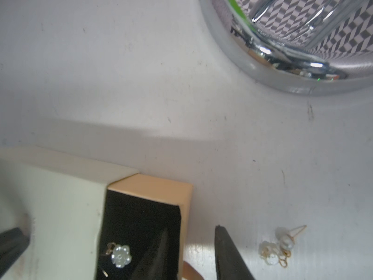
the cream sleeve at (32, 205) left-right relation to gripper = left
